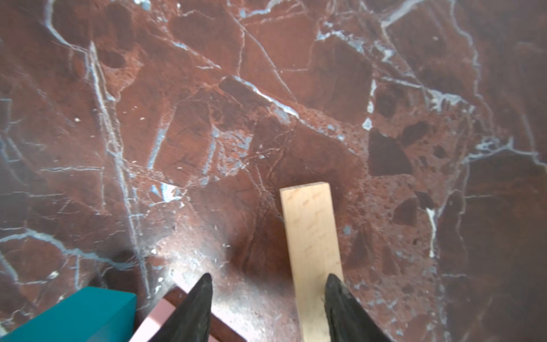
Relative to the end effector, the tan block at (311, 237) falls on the right.
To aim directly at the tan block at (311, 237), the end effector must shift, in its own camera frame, up.
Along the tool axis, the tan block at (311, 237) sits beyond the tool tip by 0.01 meters.
